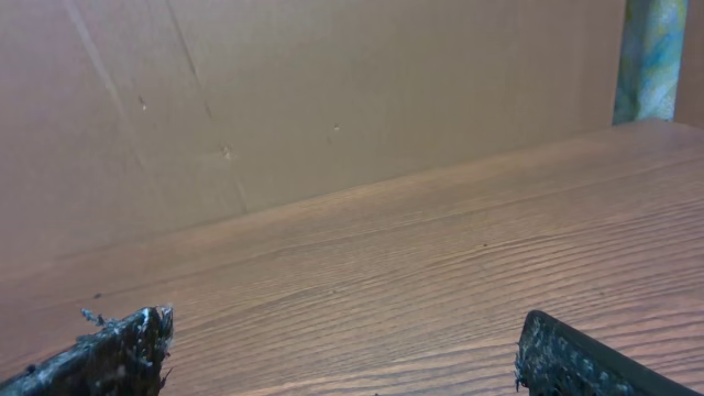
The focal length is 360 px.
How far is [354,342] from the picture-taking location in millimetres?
328

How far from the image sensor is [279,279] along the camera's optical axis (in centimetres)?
44.6

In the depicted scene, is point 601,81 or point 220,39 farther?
point 601,81

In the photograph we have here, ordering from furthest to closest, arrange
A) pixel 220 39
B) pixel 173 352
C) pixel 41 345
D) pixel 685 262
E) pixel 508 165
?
pixel 508 165 → pixel 220 39 → pixel 41 345 → pixel 173 352 → pixel 685 262

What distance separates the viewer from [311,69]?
0.56 m

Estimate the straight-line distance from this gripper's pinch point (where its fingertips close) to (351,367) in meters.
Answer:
0.24

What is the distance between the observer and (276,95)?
1.887 ft

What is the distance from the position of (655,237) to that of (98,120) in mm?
769

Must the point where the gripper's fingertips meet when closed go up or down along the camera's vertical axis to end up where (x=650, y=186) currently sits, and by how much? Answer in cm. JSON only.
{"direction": "up", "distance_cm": 4.6}

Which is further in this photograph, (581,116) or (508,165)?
(581,116)

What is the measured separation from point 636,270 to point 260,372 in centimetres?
35.8

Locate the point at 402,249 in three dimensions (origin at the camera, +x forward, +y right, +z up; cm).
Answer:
(44.2, 6.6, -6.6)

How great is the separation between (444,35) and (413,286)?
0.39m

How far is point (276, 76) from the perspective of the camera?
564mm

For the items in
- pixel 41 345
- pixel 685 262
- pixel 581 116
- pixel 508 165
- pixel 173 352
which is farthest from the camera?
pixel 581 116

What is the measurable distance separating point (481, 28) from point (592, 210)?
317 millimetres

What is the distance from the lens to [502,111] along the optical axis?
60.3cm

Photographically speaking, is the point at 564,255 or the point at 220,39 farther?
the point at 220,39

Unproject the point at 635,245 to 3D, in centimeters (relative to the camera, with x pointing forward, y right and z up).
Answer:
(35.2, 28.5, -5.0)

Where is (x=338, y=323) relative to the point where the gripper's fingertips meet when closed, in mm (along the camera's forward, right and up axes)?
(260, -11, -92)

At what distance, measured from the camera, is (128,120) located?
22.84 inches

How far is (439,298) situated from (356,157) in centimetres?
32.9

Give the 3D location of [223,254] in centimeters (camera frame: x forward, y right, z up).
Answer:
(53.6, -18.8, -8.8)

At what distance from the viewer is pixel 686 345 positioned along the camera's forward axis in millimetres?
254

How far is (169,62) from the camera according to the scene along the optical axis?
548mm

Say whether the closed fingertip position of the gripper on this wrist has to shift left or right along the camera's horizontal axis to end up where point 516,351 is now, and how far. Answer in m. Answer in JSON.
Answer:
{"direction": "right", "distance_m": 0.133}

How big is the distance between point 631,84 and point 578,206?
33.4 centimetres
